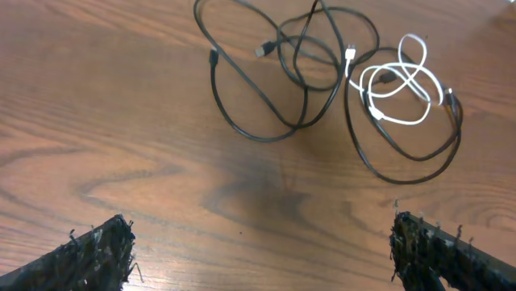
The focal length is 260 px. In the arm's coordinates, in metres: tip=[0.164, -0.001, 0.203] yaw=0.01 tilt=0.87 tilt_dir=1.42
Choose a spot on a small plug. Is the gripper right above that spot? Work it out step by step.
Small plug: pixel (268, 48)
Going straight down, the gripper lands at: (220, 254)
Gap right in the picture ≈ 0.054 m
Gap up in the picture ≈ 0.289 m
Picture right, in the arm's axes = (cos(yaw), sin(yaw)) = (cos(0.01), sin(0.01)) = (1.000, 0.010)
Picture up, in the arm's axes = (-sin(yaw), cos(yaw)) = (-0.010, 1.000)
Move = gap right × picture right + gap up × picture up = 0.054 × (1.000, 0.010) + 0.289 × (-0.010, 1.000) = (0.051, 0.290) m
Goal = tip + move = (0.164, -0.001) + (0.051, 0.290) = (0.215, 0.289) m
Length of the move = √(0.051² + 0.290²) = 0.294 m
Lined up (within 0.02 m)? 0.294 ≥ 0.02, so no
